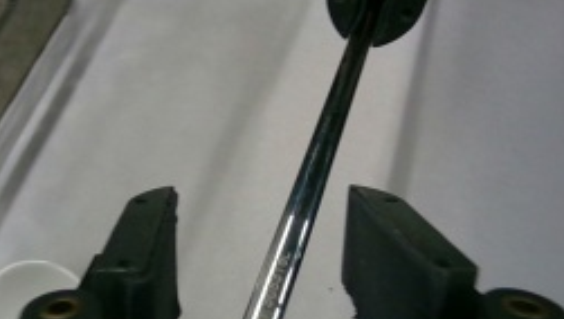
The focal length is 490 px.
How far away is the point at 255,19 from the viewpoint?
22.7 centimetres

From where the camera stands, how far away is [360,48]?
4.89 inches

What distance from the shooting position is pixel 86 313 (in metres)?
0.061

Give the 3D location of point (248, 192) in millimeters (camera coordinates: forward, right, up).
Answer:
(187, -13, -13)

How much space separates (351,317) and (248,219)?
1.99 inches

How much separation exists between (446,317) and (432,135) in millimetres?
134

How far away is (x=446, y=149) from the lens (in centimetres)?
19.5

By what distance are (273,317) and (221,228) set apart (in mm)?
95

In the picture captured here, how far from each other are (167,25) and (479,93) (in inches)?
5.42

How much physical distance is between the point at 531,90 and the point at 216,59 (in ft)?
0.420

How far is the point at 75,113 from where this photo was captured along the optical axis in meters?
0.205

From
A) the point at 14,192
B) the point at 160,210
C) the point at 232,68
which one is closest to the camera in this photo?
the point at 160,210

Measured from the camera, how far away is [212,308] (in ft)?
0.547

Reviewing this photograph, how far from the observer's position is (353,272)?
99 millimetres

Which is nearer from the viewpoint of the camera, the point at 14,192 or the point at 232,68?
the point at 14,192

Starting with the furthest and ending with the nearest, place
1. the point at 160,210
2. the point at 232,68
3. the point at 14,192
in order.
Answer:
the point at 232,68, the point at 14,192, the point at 160,210

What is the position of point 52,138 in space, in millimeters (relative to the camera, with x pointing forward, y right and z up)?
(199, -98, 9)

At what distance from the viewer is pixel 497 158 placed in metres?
0.193

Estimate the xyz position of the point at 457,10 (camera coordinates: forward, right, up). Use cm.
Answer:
(22.7, 7.5, 6.5)

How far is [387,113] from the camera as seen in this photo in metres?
0.203

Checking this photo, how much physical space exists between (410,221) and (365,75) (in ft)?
0.434

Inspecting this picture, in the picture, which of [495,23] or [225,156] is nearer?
[225,156]
